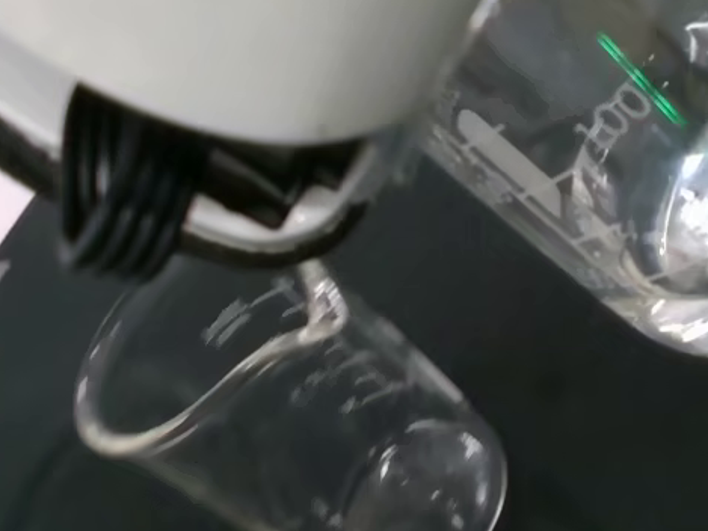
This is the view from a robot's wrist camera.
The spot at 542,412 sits 265mm from the camera.
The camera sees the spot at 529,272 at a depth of 307mm.
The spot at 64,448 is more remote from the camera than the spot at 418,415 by 123mm.
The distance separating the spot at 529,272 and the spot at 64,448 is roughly 226mm.
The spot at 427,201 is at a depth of 370mm.
